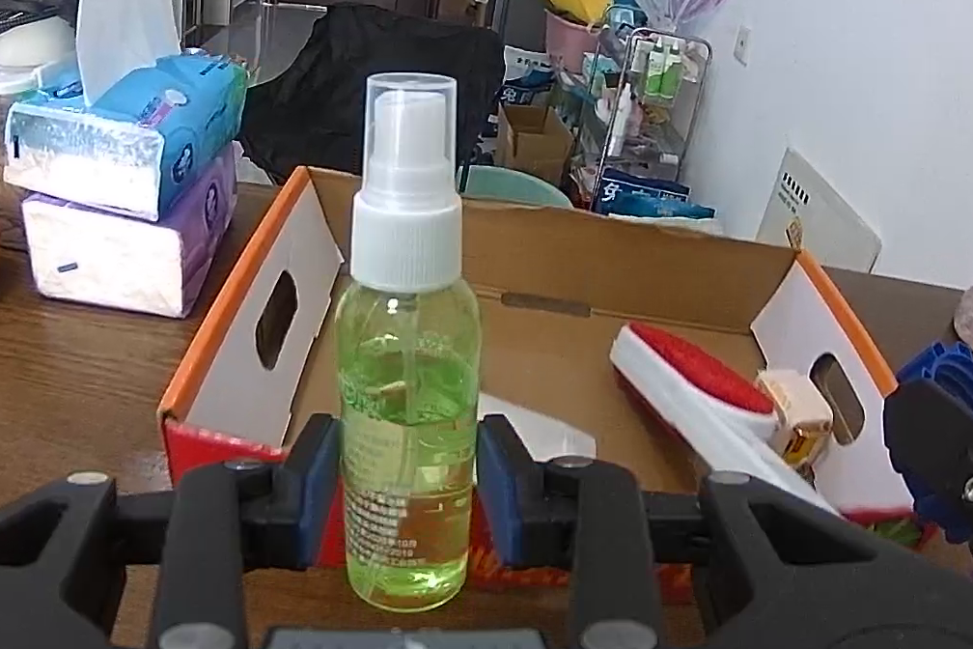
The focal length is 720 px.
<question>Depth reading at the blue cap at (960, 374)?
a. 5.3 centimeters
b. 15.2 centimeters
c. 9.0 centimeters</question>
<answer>b. 15.2 centimeters</answer>
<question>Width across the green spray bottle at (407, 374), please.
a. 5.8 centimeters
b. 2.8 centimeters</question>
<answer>b. 2.8 centimeters</answer>
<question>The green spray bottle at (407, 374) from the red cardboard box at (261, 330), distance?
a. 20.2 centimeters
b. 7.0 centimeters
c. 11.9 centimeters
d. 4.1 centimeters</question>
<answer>a. 20.2 centimeters</answer>
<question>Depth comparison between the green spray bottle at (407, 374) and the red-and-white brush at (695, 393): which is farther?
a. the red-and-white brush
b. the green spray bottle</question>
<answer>a. the red-and-white brush</answer>
